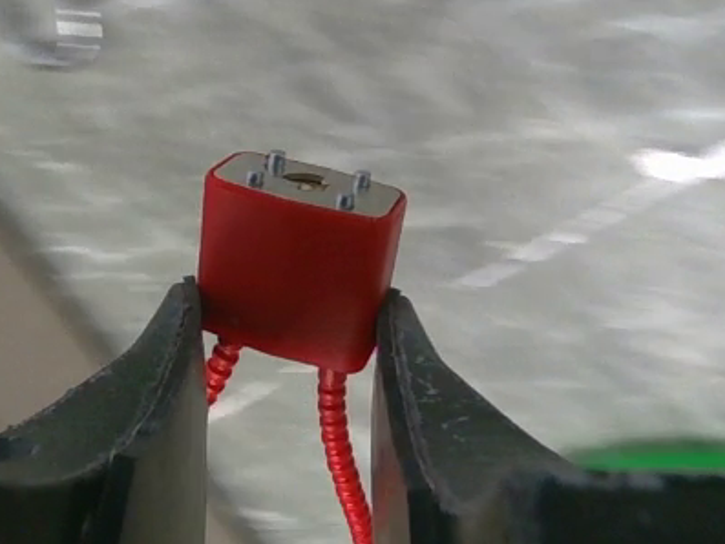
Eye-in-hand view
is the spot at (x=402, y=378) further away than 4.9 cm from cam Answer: yes
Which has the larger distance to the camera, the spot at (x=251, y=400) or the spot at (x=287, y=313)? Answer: the spot at (x=251, y=400)
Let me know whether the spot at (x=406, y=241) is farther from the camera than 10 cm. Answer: yes
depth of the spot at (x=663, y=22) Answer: approx. 23 cm
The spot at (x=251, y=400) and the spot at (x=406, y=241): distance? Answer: approx. 13 cm
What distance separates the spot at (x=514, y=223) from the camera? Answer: approx. 28 cm
